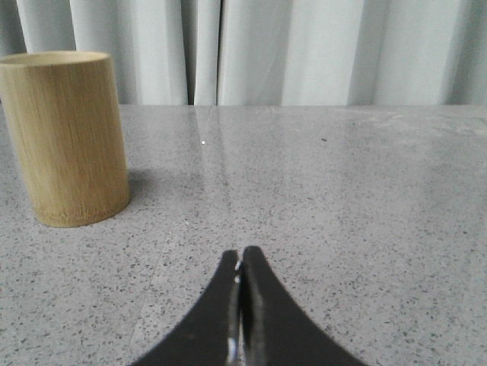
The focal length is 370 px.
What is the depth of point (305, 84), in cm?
68.6
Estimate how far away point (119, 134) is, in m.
0.31
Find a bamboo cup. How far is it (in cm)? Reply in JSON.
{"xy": [58, 94], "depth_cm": 25.9}
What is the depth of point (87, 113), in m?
0.27
